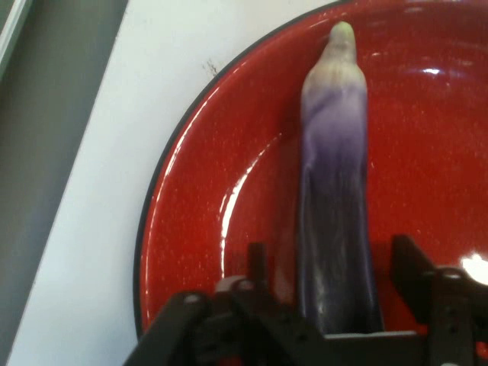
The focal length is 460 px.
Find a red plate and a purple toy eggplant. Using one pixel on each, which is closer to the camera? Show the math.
Red plate: pixel (224, 187), depth ≈ 22.2 cm
Purple toy eggplant: pixel (338, 299), depth ≈ 18.1 cm
Depths: 18.1 < 22.2
Closer to the camera: purple toy eggplant
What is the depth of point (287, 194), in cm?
22.3
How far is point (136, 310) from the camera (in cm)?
18.5
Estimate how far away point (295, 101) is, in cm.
23.0
